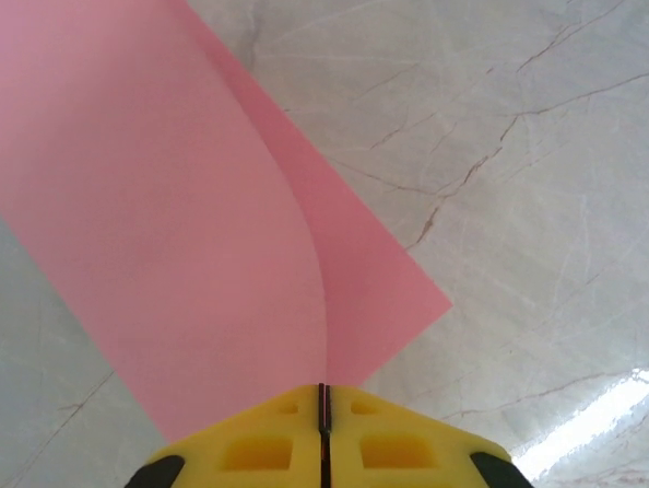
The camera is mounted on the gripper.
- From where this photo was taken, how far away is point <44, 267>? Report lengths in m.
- 0.145 m
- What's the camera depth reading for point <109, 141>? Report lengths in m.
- 0.147 m
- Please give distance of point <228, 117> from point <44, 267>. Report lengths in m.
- 0.081 m
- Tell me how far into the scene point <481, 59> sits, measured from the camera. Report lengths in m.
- 0.140 m
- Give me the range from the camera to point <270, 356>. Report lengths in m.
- 0.134 m
